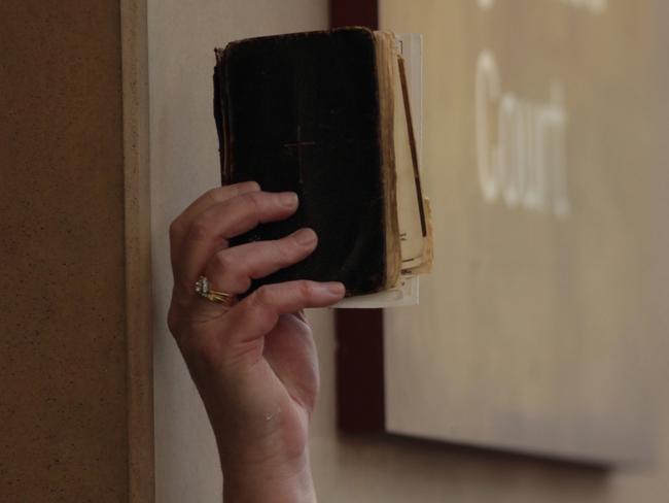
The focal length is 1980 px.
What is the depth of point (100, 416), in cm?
99.5
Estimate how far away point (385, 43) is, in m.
0.938
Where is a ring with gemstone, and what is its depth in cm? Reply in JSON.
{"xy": [214, 293], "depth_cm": 94.8}
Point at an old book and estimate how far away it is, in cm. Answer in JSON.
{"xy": [329, 149], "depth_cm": 94.4}
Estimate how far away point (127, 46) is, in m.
0.994
